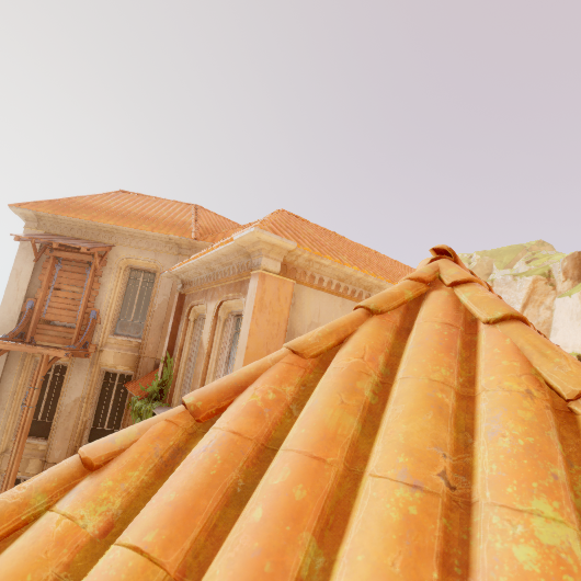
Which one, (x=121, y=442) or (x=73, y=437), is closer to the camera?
(x=121, y=442)

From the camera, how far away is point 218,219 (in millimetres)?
16620

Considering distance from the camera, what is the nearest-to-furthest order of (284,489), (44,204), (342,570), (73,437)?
(342,570) < (284,489) < (73,437) < (44,204)

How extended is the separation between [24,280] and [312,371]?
1494 cm

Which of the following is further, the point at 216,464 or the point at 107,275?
the point at 107,275

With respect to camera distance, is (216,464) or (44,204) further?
(44,204)

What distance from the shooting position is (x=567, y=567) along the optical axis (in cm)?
61

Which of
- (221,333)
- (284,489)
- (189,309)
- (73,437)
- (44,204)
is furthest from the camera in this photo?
(44,204)

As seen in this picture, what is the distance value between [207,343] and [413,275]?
736 centimetres

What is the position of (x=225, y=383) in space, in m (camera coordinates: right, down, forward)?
(-0.24, 0.34, 1.28)

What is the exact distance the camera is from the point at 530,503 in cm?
71

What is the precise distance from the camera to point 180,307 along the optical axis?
35.9ft

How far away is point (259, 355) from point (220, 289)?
2.69m

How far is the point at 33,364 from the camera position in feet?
41.8

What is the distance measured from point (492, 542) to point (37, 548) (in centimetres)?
102

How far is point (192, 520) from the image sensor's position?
842 mm

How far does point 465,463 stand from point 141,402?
34.5 ft

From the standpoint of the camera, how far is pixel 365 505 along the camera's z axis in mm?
792

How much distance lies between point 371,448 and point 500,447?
335mm

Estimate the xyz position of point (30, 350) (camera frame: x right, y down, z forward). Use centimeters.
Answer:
(-789, 185, 1112)

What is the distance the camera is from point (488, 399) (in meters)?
1.02

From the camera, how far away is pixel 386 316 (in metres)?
1.55

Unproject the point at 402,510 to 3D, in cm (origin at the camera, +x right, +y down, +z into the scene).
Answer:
(25, 49, 75)
